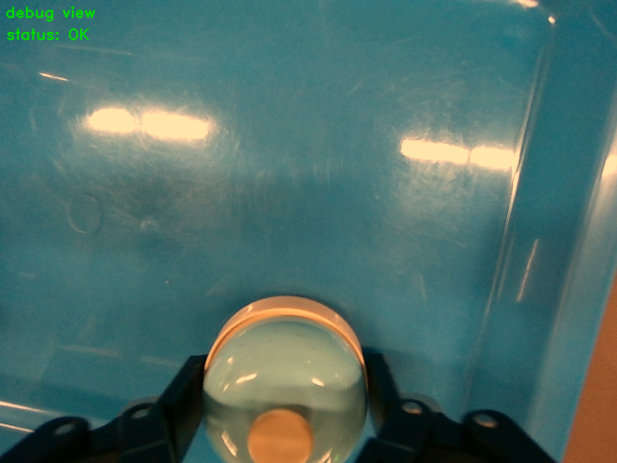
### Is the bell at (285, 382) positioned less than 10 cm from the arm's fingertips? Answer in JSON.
{"result": true}

